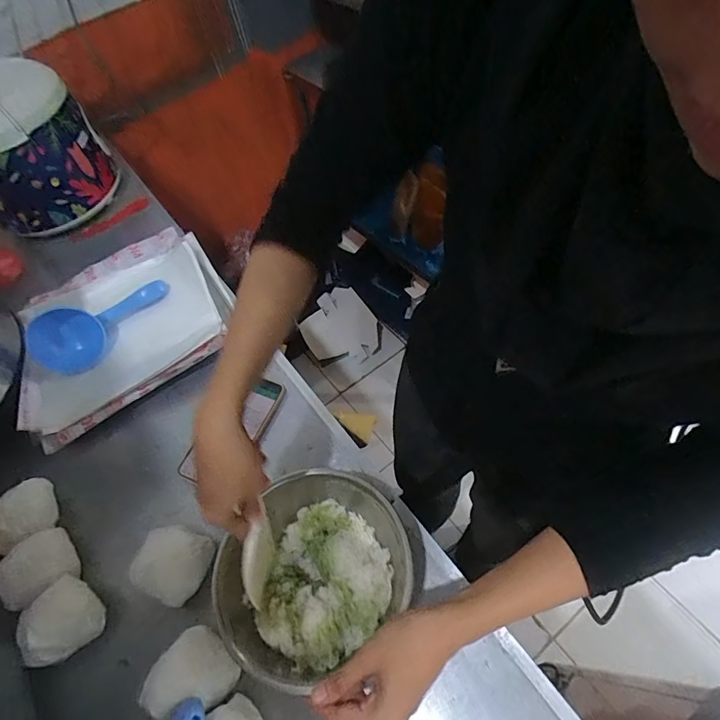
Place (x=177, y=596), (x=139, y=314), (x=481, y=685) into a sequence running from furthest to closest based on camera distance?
(x=139, y=314), (x=177, y=596), (x=481, y=685)

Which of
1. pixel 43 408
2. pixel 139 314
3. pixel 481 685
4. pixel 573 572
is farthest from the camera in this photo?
pixel 139 314

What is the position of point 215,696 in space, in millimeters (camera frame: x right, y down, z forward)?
(-138, 324, 422)

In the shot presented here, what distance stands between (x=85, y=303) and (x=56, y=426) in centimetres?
22.9

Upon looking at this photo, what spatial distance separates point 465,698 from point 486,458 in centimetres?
23.4

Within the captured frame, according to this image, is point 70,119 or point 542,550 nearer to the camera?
point 542,550

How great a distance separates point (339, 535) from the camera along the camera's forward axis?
477 mm

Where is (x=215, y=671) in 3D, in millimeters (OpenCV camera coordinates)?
(-140, 302, 426)

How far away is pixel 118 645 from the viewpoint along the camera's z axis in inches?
18.94

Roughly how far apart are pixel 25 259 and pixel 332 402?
2.984 feet

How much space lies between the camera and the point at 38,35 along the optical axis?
96.0cm

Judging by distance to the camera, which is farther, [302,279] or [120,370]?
[120,370]

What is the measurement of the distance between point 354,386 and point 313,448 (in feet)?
3.178

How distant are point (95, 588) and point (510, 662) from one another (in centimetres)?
45.5

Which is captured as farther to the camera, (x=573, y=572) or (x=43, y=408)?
(x=43, y=408)

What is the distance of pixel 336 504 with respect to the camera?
499mm

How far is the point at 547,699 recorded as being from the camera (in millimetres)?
413

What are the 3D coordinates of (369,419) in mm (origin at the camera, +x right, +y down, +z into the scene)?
(22, 137, 1016)

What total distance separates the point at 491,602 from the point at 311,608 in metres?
0.172

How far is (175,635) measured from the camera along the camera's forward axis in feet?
1.596

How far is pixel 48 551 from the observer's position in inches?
19.97

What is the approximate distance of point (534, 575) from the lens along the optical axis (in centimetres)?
36.1

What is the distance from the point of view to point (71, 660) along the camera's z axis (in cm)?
47.4
